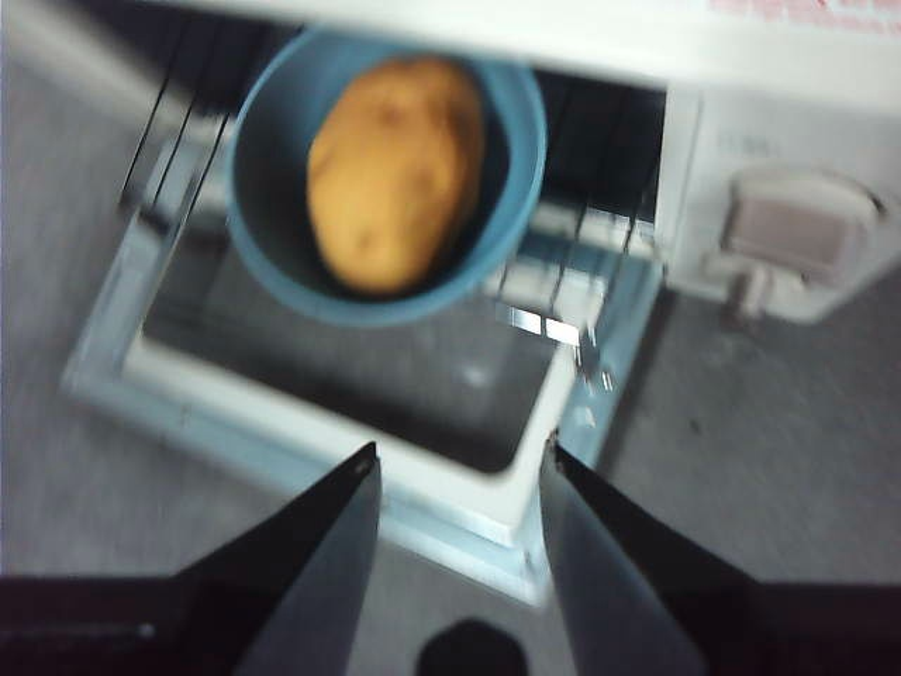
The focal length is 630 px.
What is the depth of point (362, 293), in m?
0.24
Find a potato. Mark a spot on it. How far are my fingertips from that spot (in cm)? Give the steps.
Where the fingertips would meet: pixel (461, 458), depth ~ 13.4 cm
Potato: pixel (399, 147), depth ~ 21.8 cm
Ahead = object depth - fingertip depth = 21.8 - 13.4 = 8.4 cm
Right of the fingertips ~ -2.1 cm
Down from the fingertips ~ -9.1 cm
Total distance = sqrt(ahead**2 + right**2 + down**2) = sqrt(8.4**2 + (-2.1)**2 + (-9.1)**2) = 12.6 cm
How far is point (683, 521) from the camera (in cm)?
30.5
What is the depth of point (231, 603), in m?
0.06
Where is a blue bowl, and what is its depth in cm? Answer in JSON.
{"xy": [296, 92], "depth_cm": 25.0}
